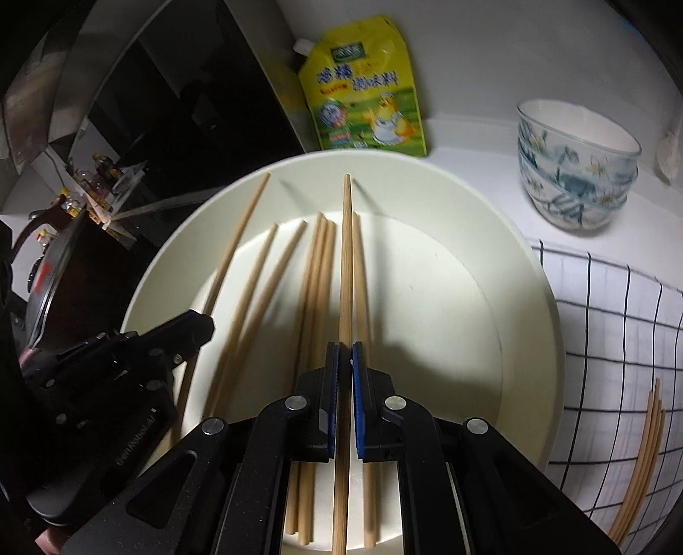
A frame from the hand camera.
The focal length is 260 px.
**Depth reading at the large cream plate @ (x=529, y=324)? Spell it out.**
Ten centimetres.

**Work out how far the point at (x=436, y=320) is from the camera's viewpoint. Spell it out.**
Fifteen centimetres.

